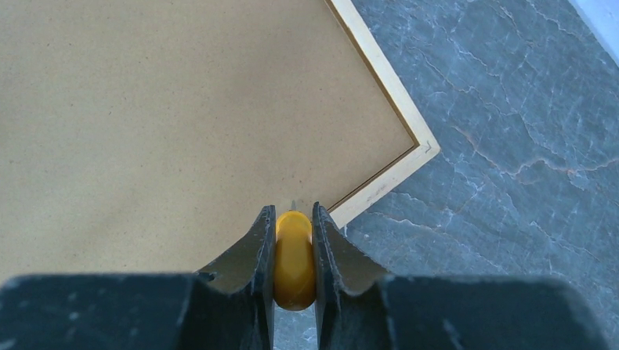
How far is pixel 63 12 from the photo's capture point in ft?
0.732

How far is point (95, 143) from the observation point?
8.98 inches

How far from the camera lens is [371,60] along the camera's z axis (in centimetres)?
27.7

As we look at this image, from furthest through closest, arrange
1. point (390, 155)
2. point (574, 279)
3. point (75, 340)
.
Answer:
point (574, 279) → point (390, 155) → point (75, 340)

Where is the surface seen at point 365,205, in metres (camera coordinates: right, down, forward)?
(0.046, 0.025, 0.278)

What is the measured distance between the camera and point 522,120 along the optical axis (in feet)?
1.064

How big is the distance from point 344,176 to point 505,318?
244 millimetres

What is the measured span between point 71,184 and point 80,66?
0.081 metres

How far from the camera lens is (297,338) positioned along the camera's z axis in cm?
8.9

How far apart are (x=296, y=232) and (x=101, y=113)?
0.639 feet

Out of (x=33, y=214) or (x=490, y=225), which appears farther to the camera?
(x=490, y=225)

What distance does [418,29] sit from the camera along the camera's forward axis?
298mm

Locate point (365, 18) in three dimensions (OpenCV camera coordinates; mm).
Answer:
(47, -132, 285)

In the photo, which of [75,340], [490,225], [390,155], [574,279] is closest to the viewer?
[75,340]

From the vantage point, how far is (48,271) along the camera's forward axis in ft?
0.726

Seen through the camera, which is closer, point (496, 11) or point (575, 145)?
point (496, 11)

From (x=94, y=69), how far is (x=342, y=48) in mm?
184

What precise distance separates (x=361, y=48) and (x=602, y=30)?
27.0 centimetres

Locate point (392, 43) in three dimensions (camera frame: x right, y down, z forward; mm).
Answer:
(71, -113, 291)

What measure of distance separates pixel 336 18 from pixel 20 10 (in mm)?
221

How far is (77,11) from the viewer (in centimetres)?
22.5

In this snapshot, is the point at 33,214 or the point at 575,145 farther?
the point at 575,145

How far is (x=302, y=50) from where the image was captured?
0.267 meters
